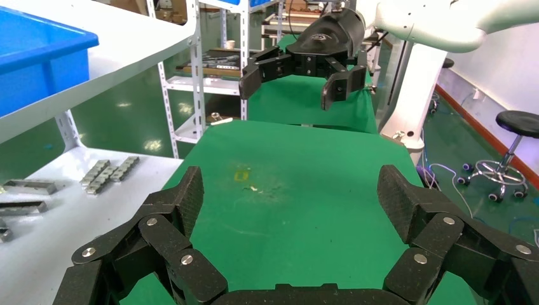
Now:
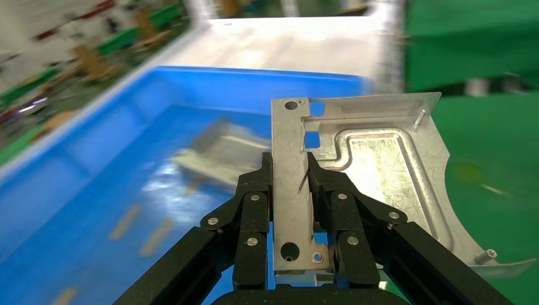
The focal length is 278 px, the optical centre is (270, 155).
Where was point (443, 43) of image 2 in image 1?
[279, 89]
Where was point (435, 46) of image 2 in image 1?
[273, 90]
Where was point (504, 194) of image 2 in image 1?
[264, 195]
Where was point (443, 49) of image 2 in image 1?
[279, 95]
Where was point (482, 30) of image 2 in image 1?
[306, 86]
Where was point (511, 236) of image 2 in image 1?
[253, 225]
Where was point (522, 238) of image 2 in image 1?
[260, 227]
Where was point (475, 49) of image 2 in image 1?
[302, 100]
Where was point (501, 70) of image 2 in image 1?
[320, 122]
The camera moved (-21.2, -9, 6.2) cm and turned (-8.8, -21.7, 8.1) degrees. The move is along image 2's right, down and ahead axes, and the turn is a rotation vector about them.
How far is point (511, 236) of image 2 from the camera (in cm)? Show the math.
In image 1: (253, 225)
Lens distortion: small
Without the rotation = (253, 225) rotated by (8.8, 21.7, -8.1) degrees = (368, 177)
Parallax in x = 368 - 511 = -143 px
Pixels from centre = 368 - 270 = 98 px
Depth = (focal length * move right - pixels from centre * move ahead) / parallax = (278 * (-21.2) - 98 * 6.2) / (-143) = (-5893.6 - 607.6) / (-143) = -6501.2 / (-143) = 45.5 cm
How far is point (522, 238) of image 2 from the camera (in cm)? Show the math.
In image 1: (260, 227)
Lens distortion: small
Without the rotation = (260, 227) rotated by (8.8, 21.7, -8.1) degrees = (376, 179)
Parallax in x = 376 - 522 = -146 px
Pixels from centre = 376 - 270 = 106 px
Depth = (focal length * move right - pixels from centre * move ahead) / parallax = (278 * (-21.2) - 106 * 6.2) / (-146) = (-5893.6 - 657.2) / (-146) = -6550.8 / (-146) = 44.9 cm
